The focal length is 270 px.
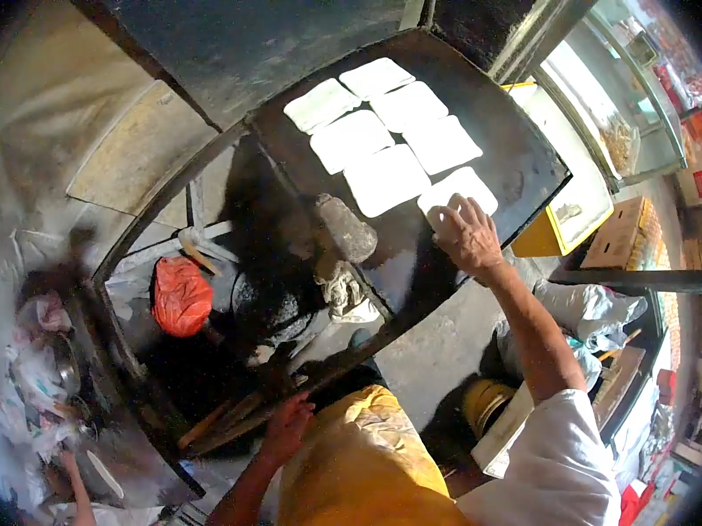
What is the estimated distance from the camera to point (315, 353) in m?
1.143

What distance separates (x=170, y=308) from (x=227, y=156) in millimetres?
676

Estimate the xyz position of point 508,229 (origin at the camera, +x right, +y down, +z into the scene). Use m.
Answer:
(0.335, -0.072, 0.499)

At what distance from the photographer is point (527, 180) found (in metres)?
0.501

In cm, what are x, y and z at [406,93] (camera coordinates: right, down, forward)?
(13.0, -38.8, 51.9)

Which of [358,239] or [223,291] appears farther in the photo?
[223,291]

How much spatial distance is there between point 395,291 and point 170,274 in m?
0.897

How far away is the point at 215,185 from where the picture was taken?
2.401ft

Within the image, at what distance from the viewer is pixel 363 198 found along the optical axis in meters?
0.508

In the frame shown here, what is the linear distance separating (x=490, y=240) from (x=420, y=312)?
0.192 metres

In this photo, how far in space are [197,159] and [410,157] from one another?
0.512m

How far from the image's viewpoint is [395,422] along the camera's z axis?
0.565 metres

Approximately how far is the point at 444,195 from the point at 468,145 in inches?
5.46

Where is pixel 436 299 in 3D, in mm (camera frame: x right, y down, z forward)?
(167, 72, 507)

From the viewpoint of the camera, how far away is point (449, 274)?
0.504 metres

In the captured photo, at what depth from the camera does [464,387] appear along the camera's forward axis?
1165mm

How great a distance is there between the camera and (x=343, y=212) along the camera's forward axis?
1.518 feet

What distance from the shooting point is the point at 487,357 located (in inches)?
45.97

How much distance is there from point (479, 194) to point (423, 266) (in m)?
0.195
